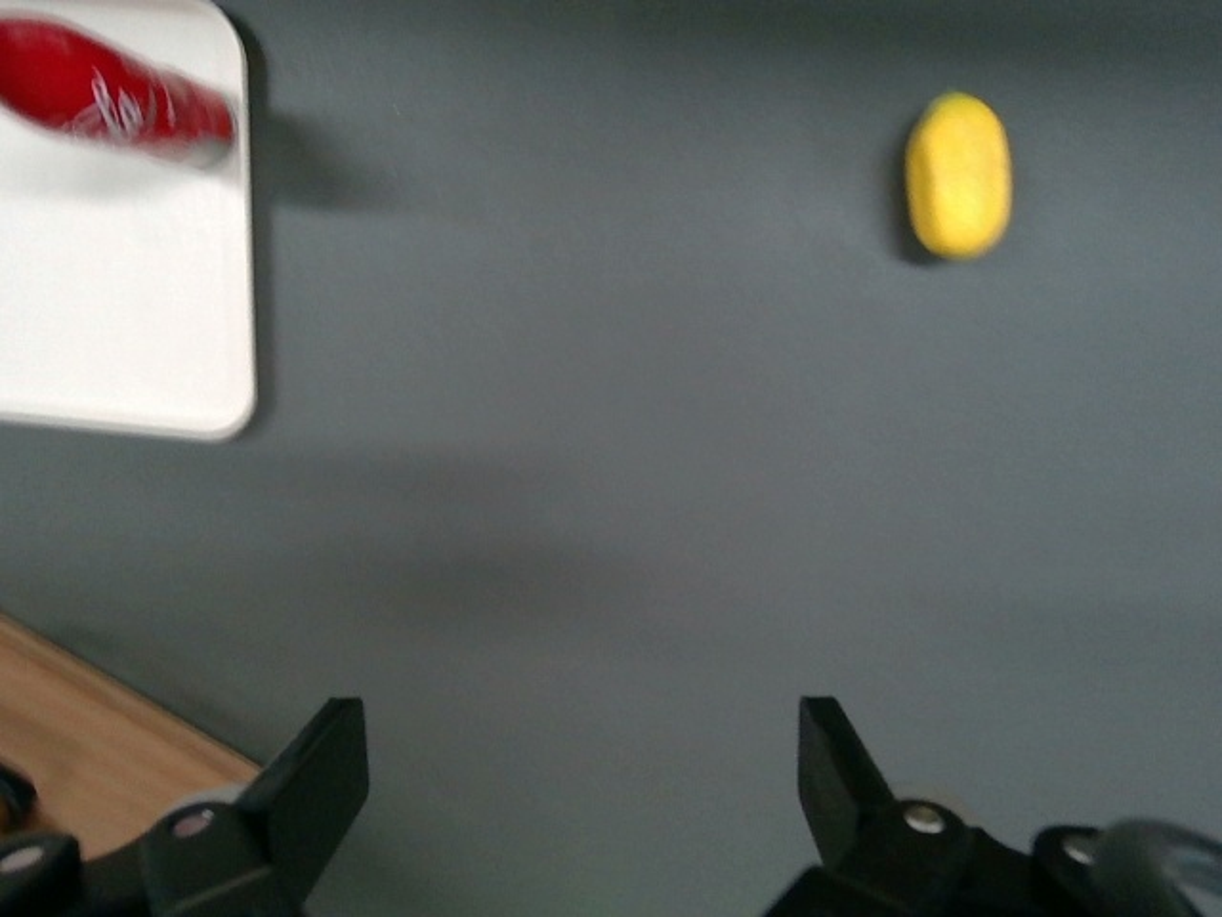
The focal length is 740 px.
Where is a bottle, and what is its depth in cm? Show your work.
Pixel: (65, 81)
Opposite edges: (92, 140), (127, 53)
Size in pixels = √((127 - 92)² + (140 - 53)²) = 94 px
Real size ≈ 4.6 cm
Depth = focal length × real size / size in pixels = 740 × 4.6 / 94 = 36.2 cm
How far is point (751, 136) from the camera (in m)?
0.433
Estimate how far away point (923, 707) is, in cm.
51.6
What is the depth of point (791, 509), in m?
0.486
